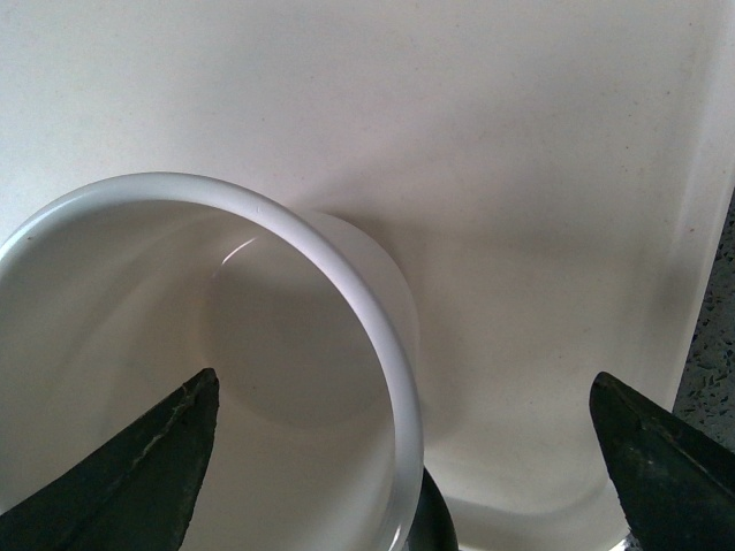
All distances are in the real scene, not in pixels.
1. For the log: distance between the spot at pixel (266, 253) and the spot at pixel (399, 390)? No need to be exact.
Approx. 10 centimetres.
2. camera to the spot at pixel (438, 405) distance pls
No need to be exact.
Approx. 16 centimetres.
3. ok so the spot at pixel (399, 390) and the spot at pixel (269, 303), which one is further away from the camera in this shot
The spot at pixel (269, 303).
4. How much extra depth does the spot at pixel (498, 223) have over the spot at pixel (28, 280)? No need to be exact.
Approx. 6 centimetres.
